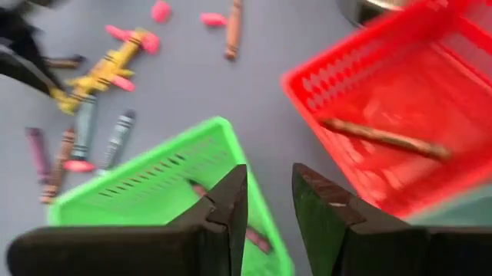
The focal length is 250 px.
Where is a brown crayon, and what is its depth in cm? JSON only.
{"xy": [51, 187], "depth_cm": 26.0}
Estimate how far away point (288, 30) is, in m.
0.260
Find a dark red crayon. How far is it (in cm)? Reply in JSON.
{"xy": [33, 131], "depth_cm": 29.8}
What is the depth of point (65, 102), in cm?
30.4
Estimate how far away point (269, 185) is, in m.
0.208
